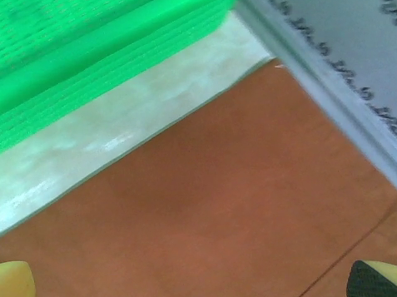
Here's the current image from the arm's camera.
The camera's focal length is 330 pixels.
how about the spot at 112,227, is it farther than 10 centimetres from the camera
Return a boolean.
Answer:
true
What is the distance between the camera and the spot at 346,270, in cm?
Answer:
about 22.4 centimetres
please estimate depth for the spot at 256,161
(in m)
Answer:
about 0.247 metres
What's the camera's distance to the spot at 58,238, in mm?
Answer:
about 221 millimetres
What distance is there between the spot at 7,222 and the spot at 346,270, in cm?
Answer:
about 23.7 centimetres
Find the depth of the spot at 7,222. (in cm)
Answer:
about 22.3 centimetres
